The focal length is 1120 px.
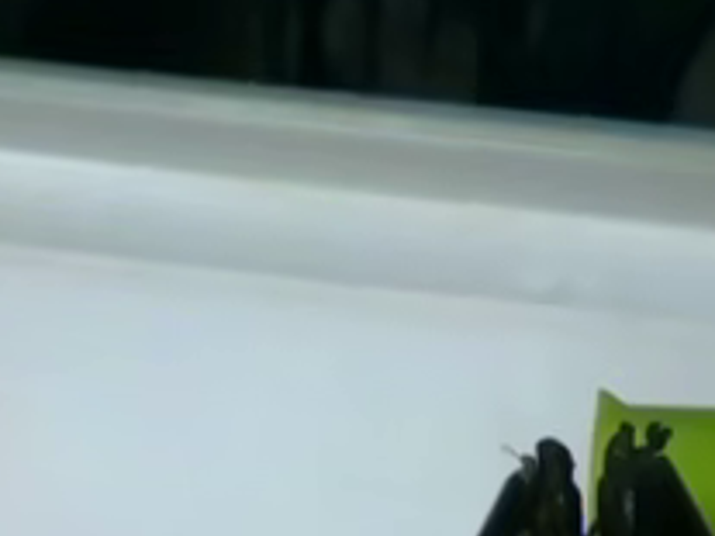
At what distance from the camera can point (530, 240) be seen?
27.3cm

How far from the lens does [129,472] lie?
32.2cm

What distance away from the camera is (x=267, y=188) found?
286 mm

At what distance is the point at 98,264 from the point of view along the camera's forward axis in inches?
11.81

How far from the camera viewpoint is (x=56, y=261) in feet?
0.991

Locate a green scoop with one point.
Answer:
(713,520)

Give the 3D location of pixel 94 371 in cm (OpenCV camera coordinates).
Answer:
(-6.6, 2.6, 31.1)

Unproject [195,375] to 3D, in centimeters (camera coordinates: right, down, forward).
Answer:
(-4.0, 2.7, 30.5)

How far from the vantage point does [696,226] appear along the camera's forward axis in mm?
265

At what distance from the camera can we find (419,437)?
297 mm

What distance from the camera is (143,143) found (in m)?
0.301
